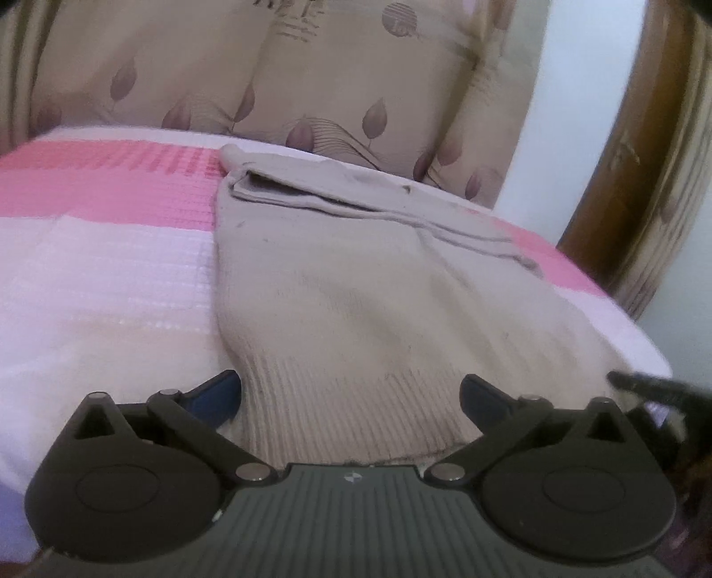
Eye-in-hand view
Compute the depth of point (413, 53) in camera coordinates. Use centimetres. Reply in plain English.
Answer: The distance between the lens and point (413, 53) is 52.6 cm.
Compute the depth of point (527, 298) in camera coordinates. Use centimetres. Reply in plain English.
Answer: The distance between the lens and point (527, 298) is 33.9 cm.
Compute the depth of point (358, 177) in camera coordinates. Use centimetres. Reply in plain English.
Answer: The distance between the lens and point (358, 177) is 49.5 cm.
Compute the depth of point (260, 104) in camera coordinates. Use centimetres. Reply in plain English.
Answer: The distance between the lens and point (260, 104) is 52.2 cm.
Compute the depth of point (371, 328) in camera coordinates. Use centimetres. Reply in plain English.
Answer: The distance between the lens and point (371, 328) is 18.9 cm.
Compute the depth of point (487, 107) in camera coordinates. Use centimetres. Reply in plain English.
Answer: The distance between the lens and point (487, 107) is 60.9 cm.
